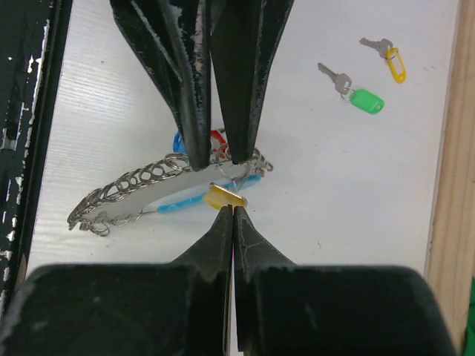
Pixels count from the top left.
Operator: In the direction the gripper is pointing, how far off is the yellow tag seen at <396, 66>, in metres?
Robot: About 0.281 metres
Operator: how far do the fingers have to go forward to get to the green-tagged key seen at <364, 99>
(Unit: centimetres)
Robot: About 22.3 centimetres
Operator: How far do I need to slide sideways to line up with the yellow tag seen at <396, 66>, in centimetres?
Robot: 21.9 centimetres right
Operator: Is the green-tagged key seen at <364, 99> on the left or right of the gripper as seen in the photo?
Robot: Right
